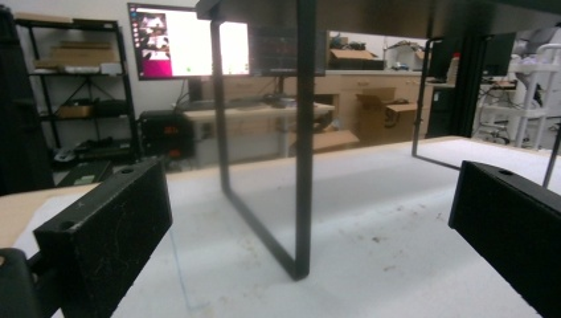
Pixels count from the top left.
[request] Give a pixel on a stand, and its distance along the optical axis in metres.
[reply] (301,199), 0.19 metres
